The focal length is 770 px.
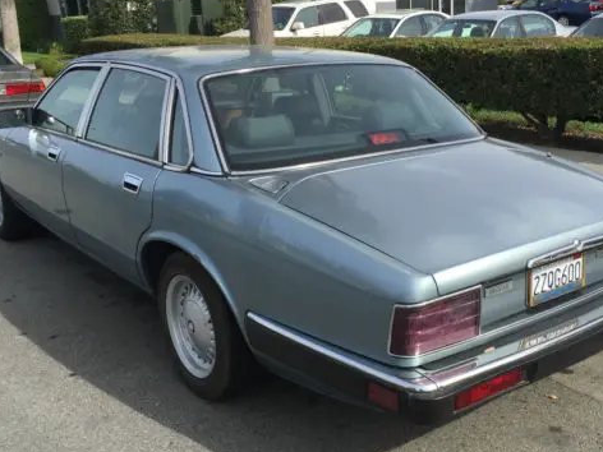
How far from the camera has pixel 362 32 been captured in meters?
15.2

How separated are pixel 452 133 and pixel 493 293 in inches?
59.1

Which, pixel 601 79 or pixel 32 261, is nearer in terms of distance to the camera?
pixel 32 261

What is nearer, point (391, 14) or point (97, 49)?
point (391, 14)

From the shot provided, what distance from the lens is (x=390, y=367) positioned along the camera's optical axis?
8.70ft

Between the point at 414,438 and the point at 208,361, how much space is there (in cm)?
104

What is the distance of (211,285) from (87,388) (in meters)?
1.01

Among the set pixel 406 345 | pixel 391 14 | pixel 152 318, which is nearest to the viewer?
pixel 406 345

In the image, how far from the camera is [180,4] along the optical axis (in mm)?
22785

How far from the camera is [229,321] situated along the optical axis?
3306mm

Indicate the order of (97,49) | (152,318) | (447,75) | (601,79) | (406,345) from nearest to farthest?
(406,345) < (152,318) < (601,79) < (447,75) < (97,49)

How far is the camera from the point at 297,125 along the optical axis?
374 cm

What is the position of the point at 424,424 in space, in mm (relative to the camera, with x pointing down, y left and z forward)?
(687, -426, 2623)

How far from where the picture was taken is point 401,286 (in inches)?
101

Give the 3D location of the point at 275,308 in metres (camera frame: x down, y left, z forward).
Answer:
(0.32, 0.10, 2.99)

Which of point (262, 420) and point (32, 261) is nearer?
point (262, 420)

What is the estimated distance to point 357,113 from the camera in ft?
13.0

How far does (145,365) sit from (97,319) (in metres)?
0.79

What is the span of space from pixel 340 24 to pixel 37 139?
43.1 feet

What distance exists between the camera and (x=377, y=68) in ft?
14.1

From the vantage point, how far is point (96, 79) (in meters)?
4.64

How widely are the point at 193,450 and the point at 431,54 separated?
7.39 metres

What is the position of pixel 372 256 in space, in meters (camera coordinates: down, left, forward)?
(0.11, -0.25, 2.68)
